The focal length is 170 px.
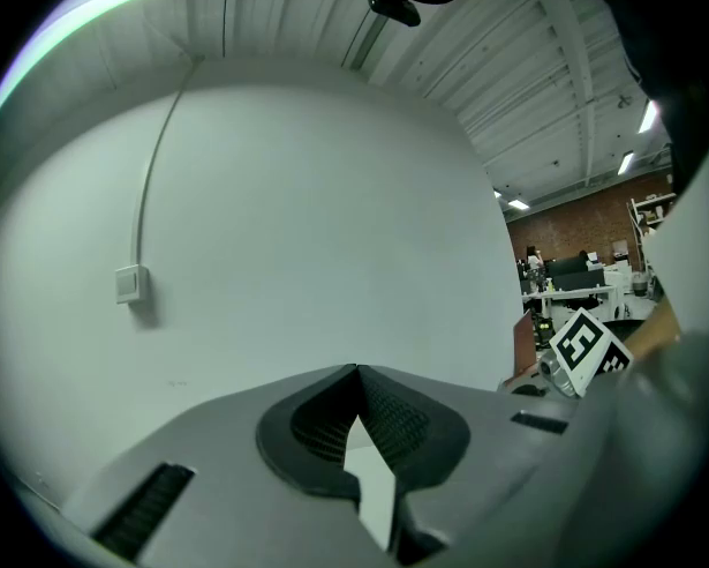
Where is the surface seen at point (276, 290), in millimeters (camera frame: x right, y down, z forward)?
(-205, 17, 434)

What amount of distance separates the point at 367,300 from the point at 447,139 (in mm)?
1297

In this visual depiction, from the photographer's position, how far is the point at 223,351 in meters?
0.363

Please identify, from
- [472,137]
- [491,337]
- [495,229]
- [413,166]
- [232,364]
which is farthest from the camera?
[472,137]

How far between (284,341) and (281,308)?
0.278ft

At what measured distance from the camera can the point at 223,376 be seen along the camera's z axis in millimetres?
353

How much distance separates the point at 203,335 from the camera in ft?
1.144

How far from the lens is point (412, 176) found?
69.1cm

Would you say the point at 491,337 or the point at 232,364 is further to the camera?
the point at 491,337

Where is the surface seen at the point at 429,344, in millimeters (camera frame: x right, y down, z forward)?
(284, 232, 612)

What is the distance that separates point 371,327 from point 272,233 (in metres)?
0.398

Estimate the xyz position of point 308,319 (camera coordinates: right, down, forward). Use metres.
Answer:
(-0.124, 0.095, 0.457)

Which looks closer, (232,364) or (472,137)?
(232,364)

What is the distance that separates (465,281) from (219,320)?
946 mm

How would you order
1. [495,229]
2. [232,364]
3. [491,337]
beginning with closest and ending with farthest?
[232,364], [491,337], [495,229]

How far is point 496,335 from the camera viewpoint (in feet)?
2.730

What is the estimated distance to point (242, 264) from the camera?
0.407m

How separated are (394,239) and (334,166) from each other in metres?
0.338

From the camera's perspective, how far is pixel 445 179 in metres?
0.800

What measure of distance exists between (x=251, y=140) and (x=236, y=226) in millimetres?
331

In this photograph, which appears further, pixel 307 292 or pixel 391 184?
pixel 391 184

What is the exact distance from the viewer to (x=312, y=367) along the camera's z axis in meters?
0.444

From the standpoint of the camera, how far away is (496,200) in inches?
42.54
